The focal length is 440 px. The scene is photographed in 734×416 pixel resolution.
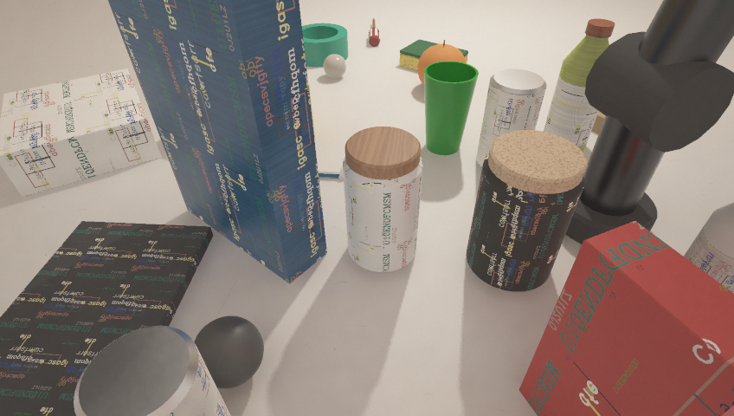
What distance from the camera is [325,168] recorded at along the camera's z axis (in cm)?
59.9

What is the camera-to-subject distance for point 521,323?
40.6cm

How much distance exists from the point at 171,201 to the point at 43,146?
0.170 m

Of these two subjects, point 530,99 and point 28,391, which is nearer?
point 28,391

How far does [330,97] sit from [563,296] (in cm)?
57.8

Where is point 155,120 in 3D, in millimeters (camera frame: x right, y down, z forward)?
(-220, -91, 452)

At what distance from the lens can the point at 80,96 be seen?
63.9 cm

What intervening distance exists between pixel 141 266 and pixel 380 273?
0.810 feet

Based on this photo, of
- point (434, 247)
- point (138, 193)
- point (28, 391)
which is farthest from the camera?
point (138, 193)

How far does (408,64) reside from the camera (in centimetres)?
84.1

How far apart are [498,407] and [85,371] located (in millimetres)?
290

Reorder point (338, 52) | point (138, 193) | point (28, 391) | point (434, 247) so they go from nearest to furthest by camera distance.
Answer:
1. point (28, 391)
2. point (434, 247)
3. point (138, 193)
4. point (338, 52)

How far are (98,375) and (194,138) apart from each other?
0.232 meters

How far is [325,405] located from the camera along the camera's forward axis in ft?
1.152

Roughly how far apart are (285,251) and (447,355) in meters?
0.177

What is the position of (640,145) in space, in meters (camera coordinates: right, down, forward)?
(0.256, -0.059, 0.408)

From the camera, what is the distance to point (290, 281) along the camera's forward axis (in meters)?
0.444

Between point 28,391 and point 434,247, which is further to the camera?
point 434,247

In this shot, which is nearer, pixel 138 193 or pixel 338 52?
pixel 138 193

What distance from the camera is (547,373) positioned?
31.2 cm

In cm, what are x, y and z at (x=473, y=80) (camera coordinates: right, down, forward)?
(13.2, -16.0, 54.4)

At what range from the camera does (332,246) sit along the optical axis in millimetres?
486

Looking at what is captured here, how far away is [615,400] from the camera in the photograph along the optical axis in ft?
0.839
